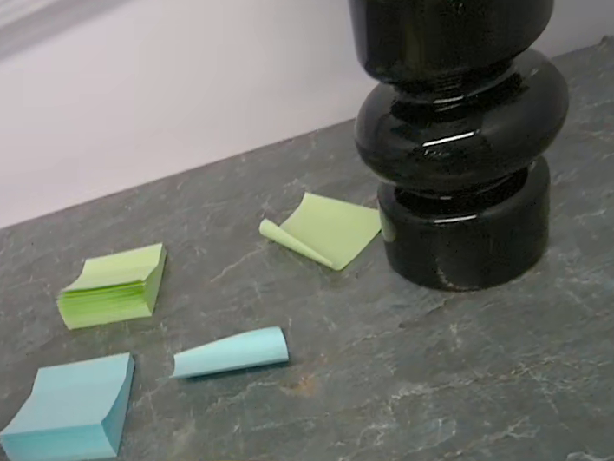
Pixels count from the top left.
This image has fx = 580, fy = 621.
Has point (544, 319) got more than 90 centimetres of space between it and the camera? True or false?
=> False
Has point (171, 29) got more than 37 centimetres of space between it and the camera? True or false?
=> True
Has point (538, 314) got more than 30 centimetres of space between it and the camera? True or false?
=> True
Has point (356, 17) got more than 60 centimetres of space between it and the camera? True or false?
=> False
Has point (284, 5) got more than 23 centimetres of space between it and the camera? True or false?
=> True
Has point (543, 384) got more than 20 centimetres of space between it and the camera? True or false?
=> True
